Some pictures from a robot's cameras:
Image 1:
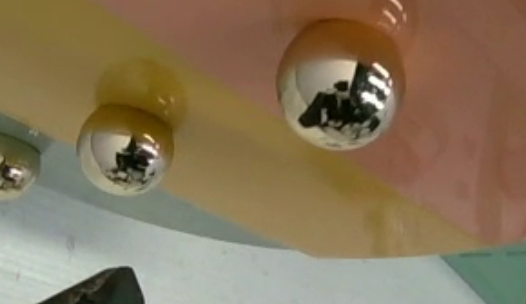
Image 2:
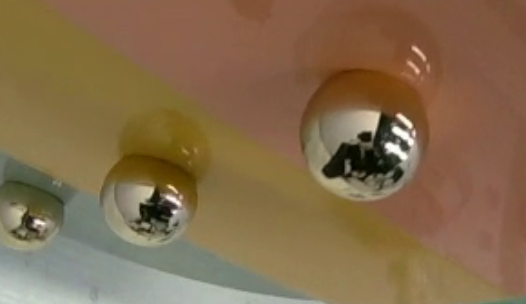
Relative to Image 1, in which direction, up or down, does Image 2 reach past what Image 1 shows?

up

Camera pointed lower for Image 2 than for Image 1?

no

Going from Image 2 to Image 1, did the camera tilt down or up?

down

